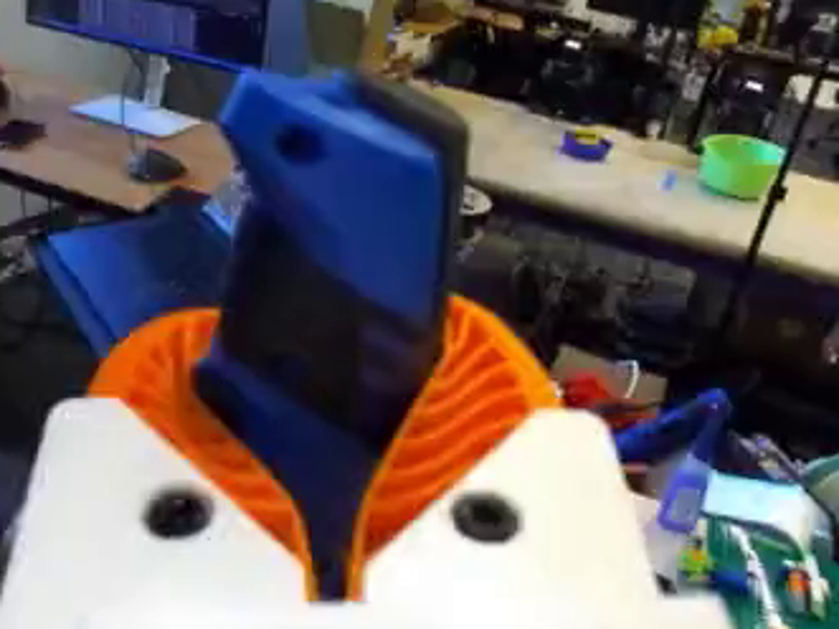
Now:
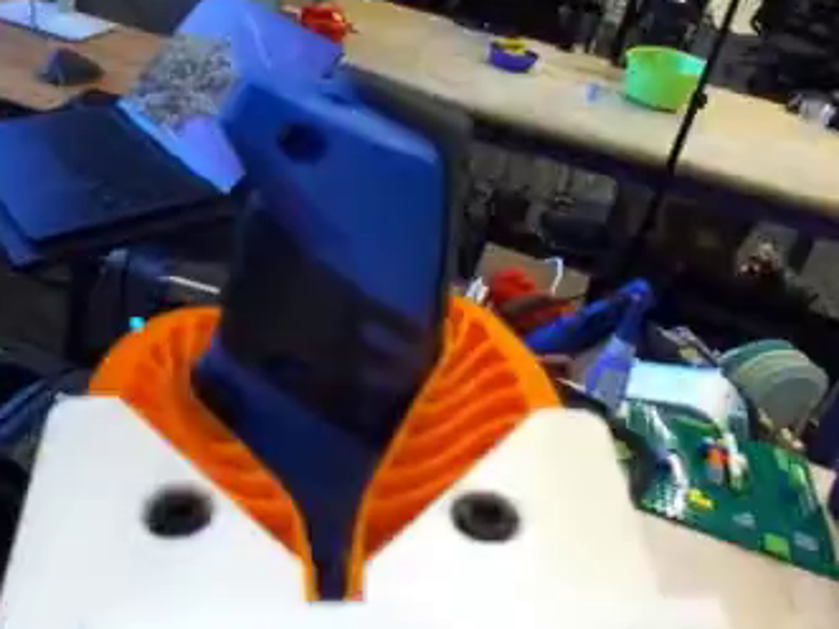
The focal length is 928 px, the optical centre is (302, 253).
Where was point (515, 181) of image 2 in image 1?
[591, 265]
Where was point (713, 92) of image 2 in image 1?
[794, 180]
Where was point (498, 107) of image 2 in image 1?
[569, 194]
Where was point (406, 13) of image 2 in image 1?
[479, 101]
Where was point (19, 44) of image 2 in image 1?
[109, 142]
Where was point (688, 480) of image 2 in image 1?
[767, 606]
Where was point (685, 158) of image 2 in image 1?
[765, 249]
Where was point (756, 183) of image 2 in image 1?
out of view
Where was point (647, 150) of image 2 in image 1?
[726, 240]
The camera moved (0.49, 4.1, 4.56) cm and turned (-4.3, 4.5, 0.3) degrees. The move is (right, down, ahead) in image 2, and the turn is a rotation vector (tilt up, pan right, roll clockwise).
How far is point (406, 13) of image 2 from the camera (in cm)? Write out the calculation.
In image 1: (479, 101)
Lens distortion: small
Corrected for the turn = (479, 101) rotated by (4.3, -4.5, -0.3) degrees = (406, 30)
Parallax in y = 30 − 13 = 17 px
Pixels from centre = 30 − 253 = -223 px
Depth = (focal length × move down − pixels from centre × move ahead) / parallax = (928 × 4.1 − (-223) × 4.56) / 17 = (3804.8 − (-1016.88)) / 17 = 4821.68 / 17 = 283.6 cm
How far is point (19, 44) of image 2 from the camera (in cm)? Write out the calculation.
In image 1: (109, 142)
Lens distortion: small
Corrected for the turn = (109, 142) rotated by (4.3, -4.5, -0.3) degrees = (28, 69)
Parallax in y = 69 − 44 = 25 px
Pixels from centre = 69 − 253 = -184 px
Depth = (focal length × move down − pixels from centre × move ahead) / parallax = (928 × 4.1 − (-184) × 4.56) / 25 = (3804.8 − (-839.04)) / 25 = 4643.84 / 25 = 185.8 cm
